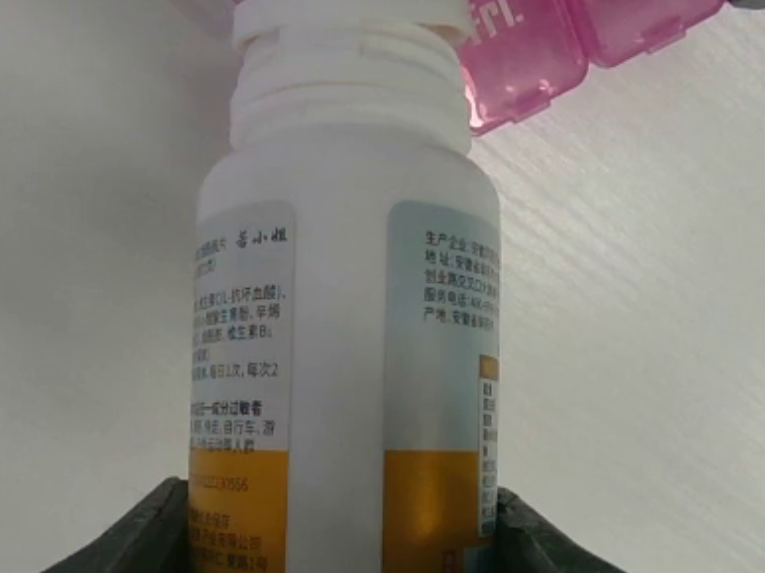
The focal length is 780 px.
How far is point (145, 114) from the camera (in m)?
0.172
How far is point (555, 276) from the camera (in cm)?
19.2
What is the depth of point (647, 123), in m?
0.177
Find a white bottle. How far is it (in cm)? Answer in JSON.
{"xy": [347, 361], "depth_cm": 10.6}
